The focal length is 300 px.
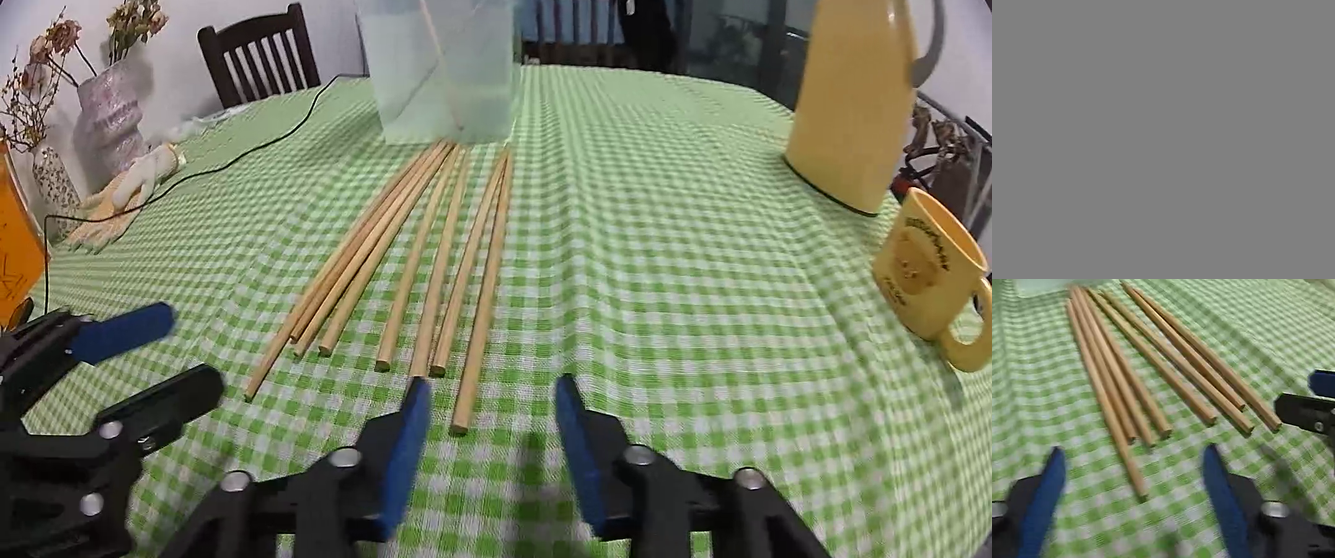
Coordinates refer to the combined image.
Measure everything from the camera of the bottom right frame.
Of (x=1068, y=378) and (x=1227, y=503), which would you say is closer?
(x=1227, y=503)

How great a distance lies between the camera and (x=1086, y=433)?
0.181m

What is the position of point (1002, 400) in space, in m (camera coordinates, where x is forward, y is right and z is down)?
(0.192, -0.114, -0.010)

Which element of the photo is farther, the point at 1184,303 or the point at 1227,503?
the point at 1184,303

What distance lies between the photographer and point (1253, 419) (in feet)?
0.661

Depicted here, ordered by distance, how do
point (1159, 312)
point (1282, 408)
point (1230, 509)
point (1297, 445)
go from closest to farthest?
point (1230, 509) < point (1282, 408) < point (1297, 445) < point (1159, 312)

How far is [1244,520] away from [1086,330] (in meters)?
0.226

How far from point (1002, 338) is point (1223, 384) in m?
0.199

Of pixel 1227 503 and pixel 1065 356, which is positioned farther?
pixel 1065 356

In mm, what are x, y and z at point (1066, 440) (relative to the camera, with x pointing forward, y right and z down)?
(177, -58, 14)

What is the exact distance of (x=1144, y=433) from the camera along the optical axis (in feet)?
0.598

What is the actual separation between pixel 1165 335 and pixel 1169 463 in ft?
0.449

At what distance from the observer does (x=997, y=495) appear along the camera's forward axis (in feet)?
0.472

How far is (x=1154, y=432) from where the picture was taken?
0.616ft

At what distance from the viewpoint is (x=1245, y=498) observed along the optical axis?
87 mm

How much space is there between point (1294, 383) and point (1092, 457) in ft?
0.535

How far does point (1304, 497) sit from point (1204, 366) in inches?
4.92

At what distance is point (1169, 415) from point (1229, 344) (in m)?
0.104

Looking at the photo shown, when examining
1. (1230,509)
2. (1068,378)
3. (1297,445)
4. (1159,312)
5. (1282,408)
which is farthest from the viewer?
(1159,312)

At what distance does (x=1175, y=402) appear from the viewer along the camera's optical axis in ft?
0.679

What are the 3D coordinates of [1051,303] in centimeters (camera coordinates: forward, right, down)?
(29.5, -12.3, -12.4)

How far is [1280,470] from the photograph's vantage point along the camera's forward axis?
17.3 cm

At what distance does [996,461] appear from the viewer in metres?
0.159
